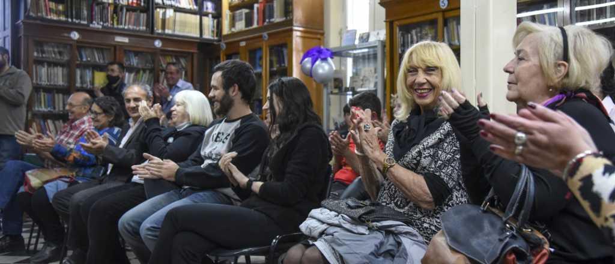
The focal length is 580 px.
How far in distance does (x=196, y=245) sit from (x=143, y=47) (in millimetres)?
6420

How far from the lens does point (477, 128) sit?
1680 millimetres

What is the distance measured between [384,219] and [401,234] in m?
0.08

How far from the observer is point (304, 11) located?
24.5ft

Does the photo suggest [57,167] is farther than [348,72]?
No

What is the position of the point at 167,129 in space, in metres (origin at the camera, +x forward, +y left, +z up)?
(3.79, 0.92, 0.02)

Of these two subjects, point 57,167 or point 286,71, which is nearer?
point 57,167

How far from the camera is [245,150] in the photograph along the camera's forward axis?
2.92 metres

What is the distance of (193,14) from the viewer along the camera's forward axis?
8.81 meters

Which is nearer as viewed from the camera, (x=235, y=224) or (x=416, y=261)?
(x=416, y=261)

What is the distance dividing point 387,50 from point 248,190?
376 centimetres

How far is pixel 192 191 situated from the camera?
10.1 feet

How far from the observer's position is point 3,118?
18.9ft

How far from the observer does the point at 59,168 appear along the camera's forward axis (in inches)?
179

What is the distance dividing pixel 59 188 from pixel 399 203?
10.2 feet

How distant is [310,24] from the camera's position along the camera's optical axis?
7527mm

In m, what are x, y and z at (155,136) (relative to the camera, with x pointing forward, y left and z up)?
(3.64, 0.96, -0.03)

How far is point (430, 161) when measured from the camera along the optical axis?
213 cm

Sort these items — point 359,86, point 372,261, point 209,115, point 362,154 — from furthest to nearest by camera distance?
point 359,86, point 209,115, point 362,154, point 372,261

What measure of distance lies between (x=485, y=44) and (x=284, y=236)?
154 centimetres

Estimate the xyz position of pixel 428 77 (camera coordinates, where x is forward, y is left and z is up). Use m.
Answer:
(2.29, -0.48, 0.22)

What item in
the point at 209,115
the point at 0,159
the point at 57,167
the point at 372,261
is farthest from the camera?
the point at 0,159

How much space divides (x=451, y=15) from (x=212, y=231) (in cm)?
402
